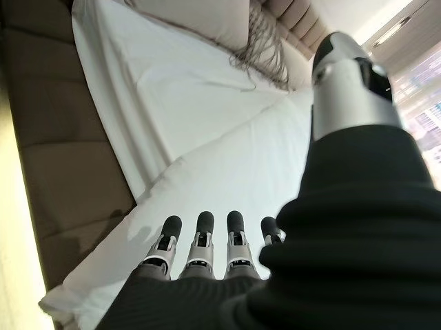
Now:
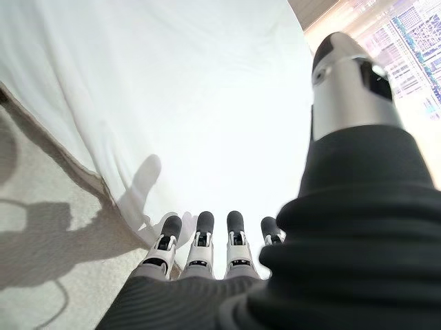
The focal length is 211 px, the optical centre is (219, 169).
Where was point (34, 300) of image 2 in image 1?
out of view
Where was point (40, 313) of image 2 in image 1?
out of view
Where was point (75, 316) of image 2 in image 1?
out of view
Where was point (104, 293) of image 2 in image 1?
out of view
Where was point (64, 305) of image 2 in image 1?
out of view
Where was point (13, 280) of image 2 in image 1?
out of view
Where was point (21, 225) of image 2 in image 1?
out of view
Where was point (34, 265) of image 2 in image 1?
out of view
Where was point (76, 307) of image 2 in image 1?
out of view
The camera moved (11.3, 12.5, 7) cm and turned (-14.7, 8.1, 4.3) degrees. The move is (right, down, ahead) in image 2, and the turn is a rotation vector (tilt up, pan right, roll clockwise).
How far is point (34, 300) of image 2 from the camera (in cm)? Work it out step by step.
Same point in image 1: out of view, so can't triangulate
Depth ≈ 23.8 cm
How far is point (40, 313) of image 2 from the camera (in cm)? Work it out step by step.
Same point in image 1: out of view, so can't triangulate
Depth ≈ 23.7 cm
